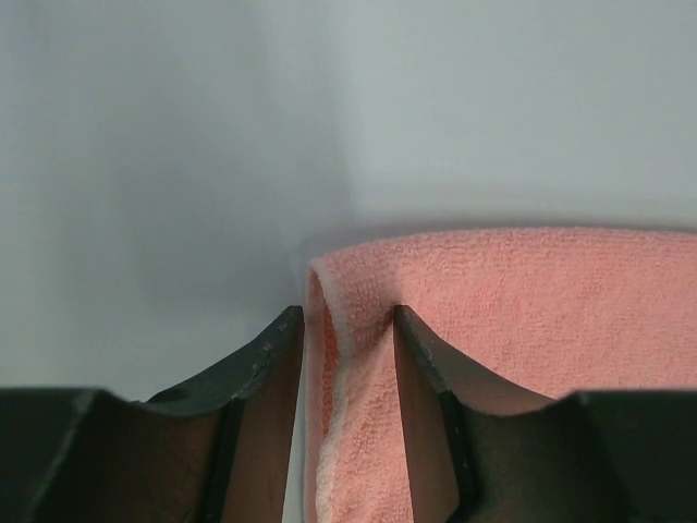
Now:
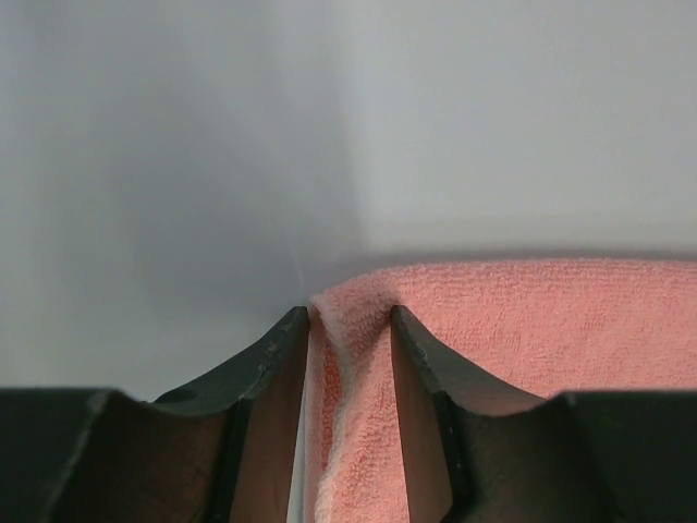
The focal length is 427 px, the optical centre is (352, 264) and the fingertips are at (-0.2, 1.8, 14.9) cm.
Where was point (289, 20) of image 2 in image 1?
out of view
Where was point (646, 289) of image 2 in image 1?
[640, 257]
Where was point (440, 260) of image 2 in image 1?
[441, 228]
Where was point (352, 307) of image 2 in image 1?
[351, 270]
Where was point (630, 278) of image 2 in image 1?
[624, 246]
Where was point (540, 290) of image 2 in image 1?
[539, 256]
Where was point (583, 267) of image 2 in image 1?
[579, 235]
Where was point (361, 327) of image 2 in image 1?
[359, 291]
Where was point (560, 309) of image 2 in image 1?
[558, 277]
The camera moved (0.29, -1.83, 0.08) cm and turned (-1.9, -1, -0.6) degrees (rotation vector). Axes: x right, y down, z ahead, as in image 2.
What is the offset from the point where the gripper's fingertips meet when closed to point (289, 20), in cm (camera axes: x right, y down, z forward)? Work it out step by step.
In image 1: out of view, so can't triangulate
Estimated depth ~ 13.1 cm
Right of the camera = (x - centre x) * depth / focal length = (289 - 352) * 13.1 / 427 = -1.9 cm
Down from the camera = (y - centre y) * depth / focal length = (20 - 264) * 13.1 / 427 = -7.5 cm
From the fingertips = (right, down, depth) - fingertips = (-1.9, -7.5, 13.1) - (-0.2, 1.8, 14.9) = (-1.7, -9.3, -1.8) cm
If I closed now, would that point be between the fingertips? no
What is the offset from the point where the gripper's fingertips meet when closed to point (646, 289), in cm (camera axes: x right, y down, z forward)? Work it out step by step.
In image 1: (640, 257)
Lens distortion: small
Without the rotation = (640, 257) rotated by (1.9, 1, 0.6) degrees = (651, 246)
Disparity in y = 246 - 289 = -43 px
Pixels from centre = 246 - 264 = -18 px
Depth = (focal length * move down - pixels from centre * move ahead) / disparity = (427 * (-1.83) - (-18) * 0.08) / (-43) = (-781.41 - (-1.44)) / (-43) = -779.97 / (-43) = 18.1 cm
Right of the camera ~ 12.6 cm
Down from the camera ~ 1.0 cm
From the fingertips = (right, down, depth) - fingertips = (12.6, 1.0, 18.1) - (-0.2, 1.8, 14.9) = (12.8, -0.8, 3.2) cm
If I closed now, would that point be between the fingertips? no
